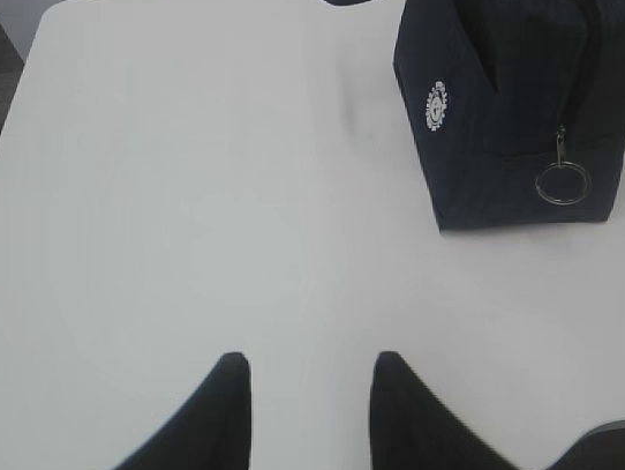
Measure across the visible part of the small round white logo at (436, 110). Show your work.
Physical size ≈ 2.9 cm
Edges: (436, 82), (436, 131)
Size in the image = 131 - 82 = 49 px
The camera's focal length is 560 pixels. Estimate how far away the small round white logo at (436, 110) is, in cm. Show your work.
Distance from the camera = focal length × physical size / size in the image = 560 × 2.9 / 49 = 33.1 cm
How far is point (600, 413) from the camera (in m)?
0.284
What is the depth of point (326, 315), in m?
0.331
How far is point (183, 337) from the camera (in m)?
0.329
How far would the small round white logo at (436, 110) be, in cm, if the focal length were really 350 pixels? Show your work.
Distance from the camera = focal length × physical size / size in the image = 350 × 2.9 / 49 = 20.7 cm
